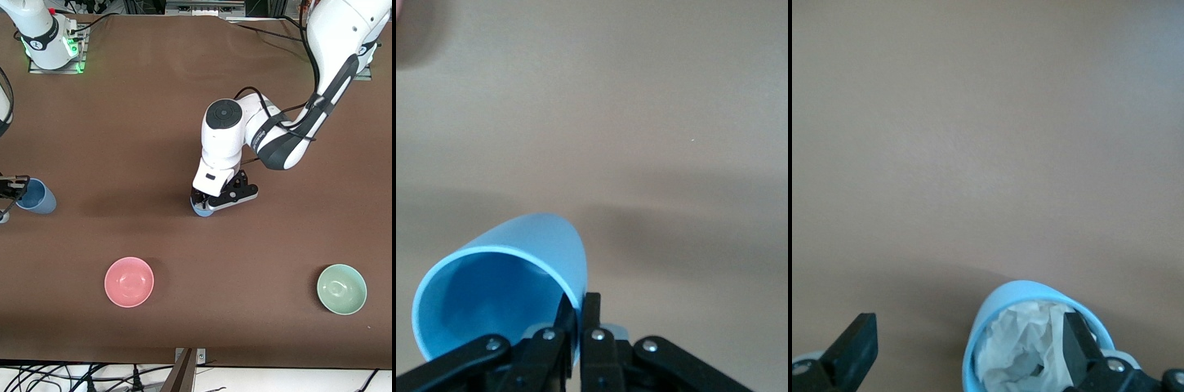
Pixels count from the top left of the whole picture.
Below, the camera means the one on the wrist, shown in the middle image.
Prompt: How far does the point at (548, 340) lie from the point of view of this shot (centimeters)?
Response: 11.5cm from the camera.

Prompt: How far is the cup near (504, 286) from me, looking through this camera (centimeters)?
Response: 21.1cm or so.

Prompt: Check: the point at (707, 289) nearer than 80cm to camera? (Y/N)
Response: Y

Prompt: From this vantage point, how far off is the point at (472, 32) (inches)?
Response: 13.0in from the camera.

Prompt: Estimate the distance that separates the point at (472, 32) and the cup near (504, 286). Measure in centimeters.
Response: Best guess: 26.6cm.

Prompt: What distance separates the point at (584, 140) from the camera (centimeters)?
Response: I'd say 35.1cm.

